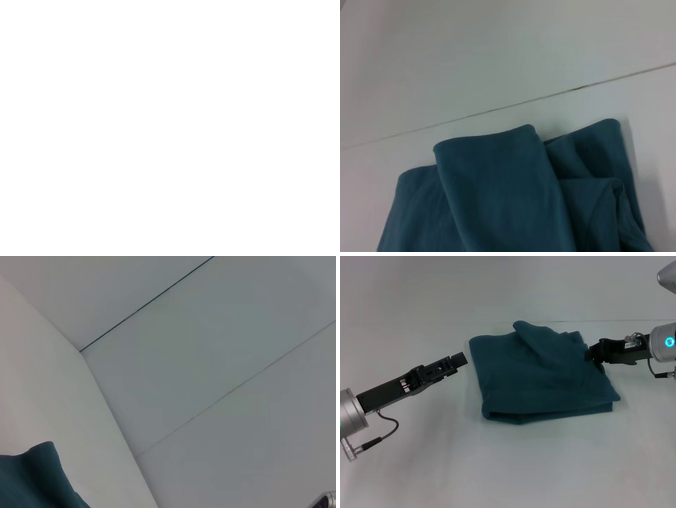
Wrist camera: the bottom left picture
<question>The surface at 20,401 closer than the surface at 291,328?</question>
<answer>yes</answer>
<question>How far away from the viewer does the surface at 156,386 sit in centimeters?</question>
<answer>110.7 centimeters</answer>
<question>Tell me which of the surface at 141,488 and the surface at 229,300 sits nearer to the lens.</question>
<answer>the surface at 141,488</answer>
